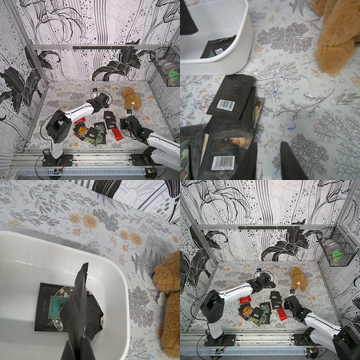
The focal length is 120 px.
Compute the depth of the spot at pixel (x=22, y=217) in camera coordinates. 24.7 cm.
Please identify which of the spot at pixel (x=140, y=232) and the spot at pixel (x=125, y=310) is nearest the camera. The spot at pixel (x=125, y=310).
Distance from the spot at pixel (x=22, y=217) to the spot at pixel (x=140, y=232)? 33.4 cm.
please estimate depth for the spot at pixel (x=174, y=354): 26.1 cm.
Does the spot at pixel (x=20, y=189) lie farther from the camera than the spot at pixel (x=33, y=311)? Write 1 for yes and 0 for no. 1
